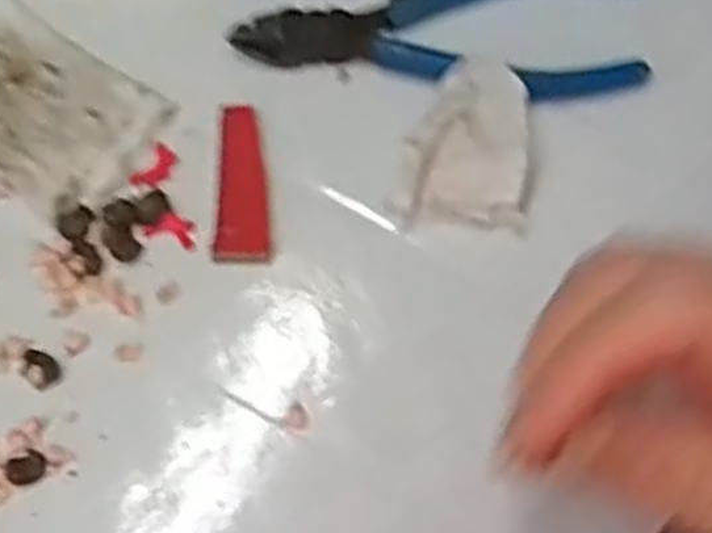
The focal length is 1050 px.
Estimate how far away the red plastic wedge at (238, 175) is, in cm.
32.3
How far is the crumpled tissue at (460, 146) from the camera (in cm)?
31.9
